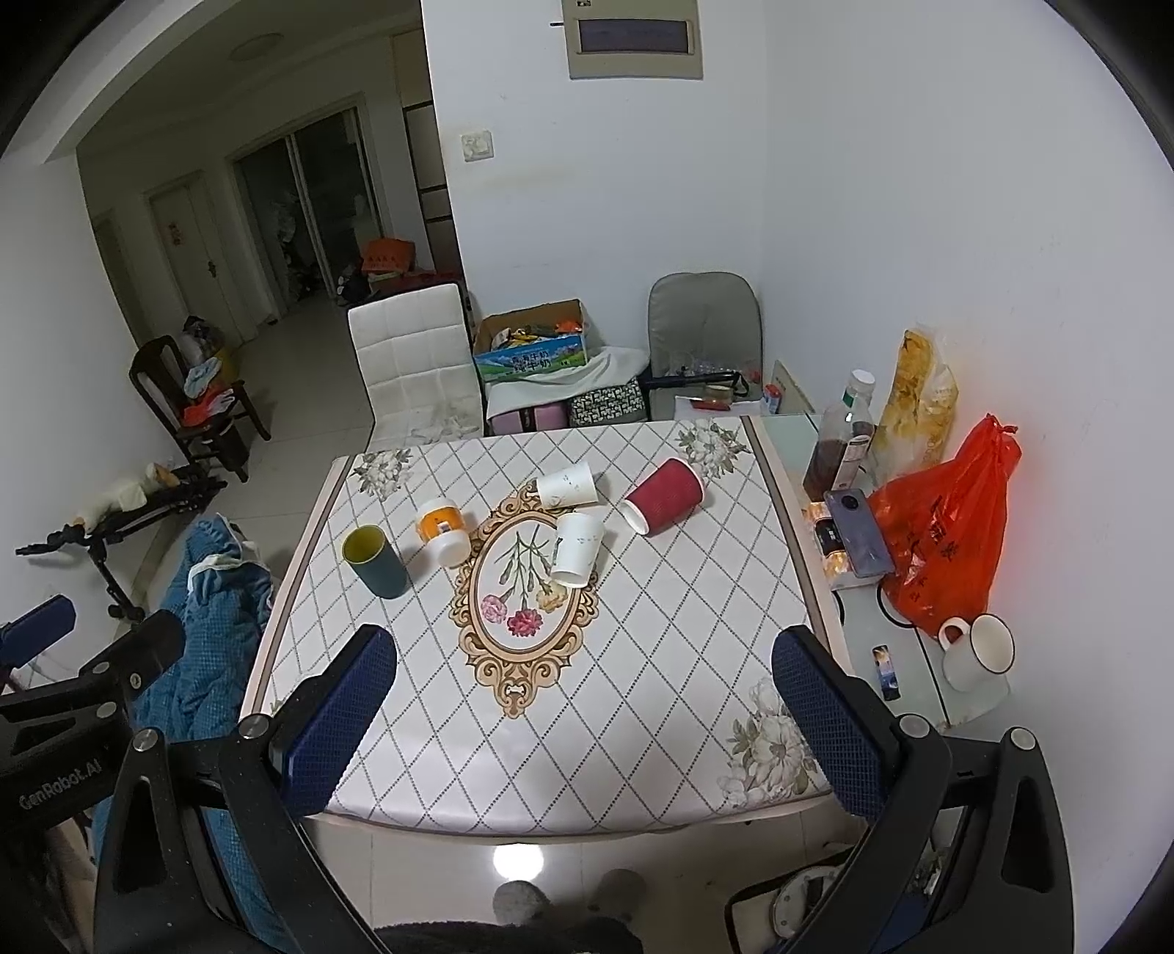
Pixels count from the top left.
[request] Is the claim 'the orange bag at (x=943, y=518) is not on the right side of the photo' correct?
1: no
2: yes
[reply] 1
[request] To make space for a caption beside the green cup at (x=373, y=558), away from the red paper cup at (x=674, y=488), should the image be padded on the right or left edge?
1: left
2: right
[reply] 1
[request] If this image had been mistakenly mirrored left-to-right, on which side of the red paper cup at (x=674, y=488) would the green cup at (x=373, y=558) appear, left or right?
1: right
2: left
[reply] 1
